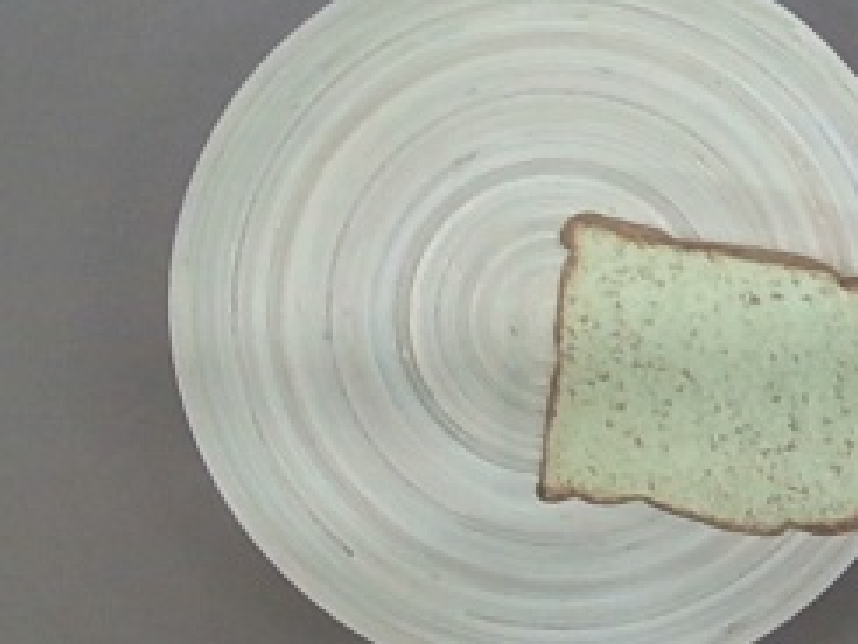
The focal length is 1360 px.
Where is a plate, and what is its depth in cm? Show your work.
Pixel: (502, 85)
Edge pixels: (335, 0), (779, 621)
Size in the image = √((779 - 335)² + (621 - 0)²) = 763 px
Physical size ≈ 29.2 cm
Depth = focal length × physical size / size in the image = 1360 × 29.2 / 763 = 52.0 cm
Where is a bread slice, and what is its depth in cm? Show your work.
Pixel: (737, 383)
Edge pixels: (708, 522), (753, 249)
Size in the image = √((753 - 708)² + (522 - 249)²) = 277 px
Physical size ≈ 10.8 cm
Depth = focal length × physical size / size in the image = 1360 × 10.8 / 277 = 53.0 cm
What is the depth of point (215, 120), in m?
0.543
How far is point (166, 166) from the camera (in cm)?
54.7
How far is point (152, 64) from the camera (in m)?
0.537
